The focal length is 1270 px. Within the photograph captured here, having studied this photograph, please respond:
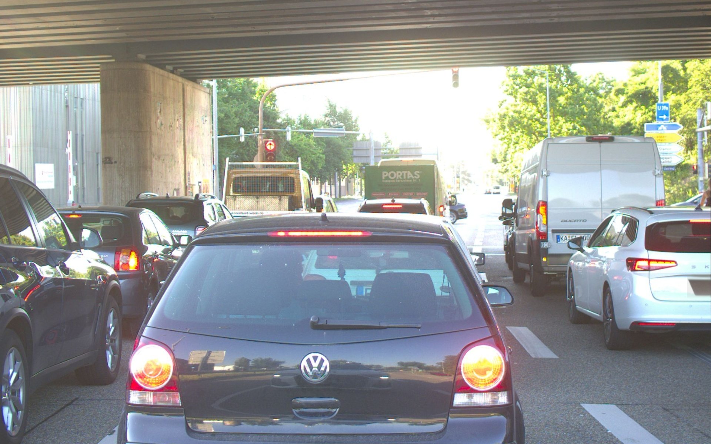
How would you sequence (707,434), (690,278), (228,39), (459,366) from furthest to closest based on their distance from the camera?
(228,39) → (690,278) → (707,434) → (459,366)

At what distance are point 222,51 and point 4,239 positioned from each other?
2344cm

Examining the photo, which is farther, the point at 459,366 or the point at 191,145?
the point at 191,145

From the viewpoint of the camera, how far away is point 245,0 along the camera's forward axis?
890 inches

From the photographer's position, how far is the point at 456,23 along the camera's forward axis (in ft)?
87.3

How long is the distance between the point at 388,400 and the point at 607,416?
486cm

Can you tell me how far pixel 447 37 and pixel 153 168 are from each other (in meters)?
7.72

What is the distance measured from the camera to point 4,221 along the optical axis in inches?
305

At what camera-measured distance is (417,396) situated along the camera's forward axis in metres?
4.70

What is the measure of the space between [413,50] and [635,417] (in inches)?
916

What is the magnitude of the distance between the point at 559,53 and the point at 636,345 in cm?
2157

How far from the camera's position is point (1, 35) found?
27243mm

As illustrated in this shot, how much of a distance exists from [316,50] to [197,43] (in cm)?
291

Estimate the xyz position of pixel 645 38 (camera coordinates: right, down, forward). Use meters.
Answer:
(6.99, -4.25, 30.33)

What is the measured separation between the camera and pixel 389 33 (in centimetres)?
2988

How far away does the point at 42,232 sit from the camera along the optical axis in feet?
28.7

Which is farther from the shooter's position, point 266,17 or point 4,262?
point 266,17

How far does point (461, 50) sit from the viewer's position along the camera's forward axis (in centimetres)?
3237

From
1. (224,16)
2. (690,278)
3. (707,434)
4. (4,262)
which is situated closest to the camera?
(4,262)

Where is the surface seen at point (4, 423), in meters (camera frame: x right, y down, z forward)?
(-1.97, 1.16, 7.16)

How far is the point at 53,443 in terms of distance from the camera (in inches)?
313

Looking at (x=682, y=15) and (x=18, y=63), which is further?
(x=18, y=63)

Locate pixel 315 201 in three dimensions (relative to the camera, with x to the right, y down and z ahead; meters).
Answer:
(-0.87, -0.36, 29.23)
